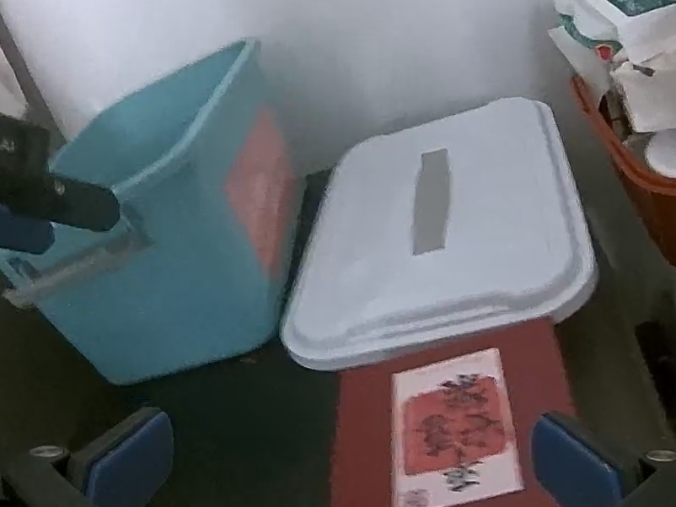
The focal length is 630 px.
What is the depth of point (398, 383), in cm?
29.2
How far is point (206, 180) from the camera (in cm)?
37.1
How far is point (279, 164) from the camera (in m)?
0.523
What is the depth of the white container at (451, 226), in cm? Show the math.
Real size ≈ 19.7 cm
Edge pixels: (303, 262), (578, 198)
Apparent size = sqrt((578 - 303)^2 + (262 - 198)^2) = 282 px
Depth = focal length * real size / apparent size = 630 * 19.7 / 282 = 44.0 cm
